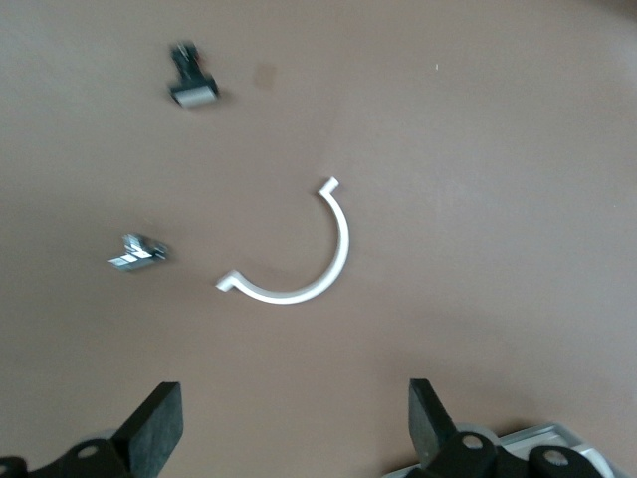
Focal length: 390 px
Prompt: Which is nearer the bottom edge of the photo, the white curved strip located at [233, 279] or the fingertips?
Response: The fingertips

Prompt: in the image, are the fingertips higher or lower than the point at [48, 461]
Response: Higher

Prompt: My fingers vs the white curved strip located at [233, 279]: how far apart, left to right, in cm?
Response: 9.9 cm to the left

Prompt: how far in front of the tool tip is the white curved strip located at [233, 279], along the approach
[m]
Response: About 0.310 m

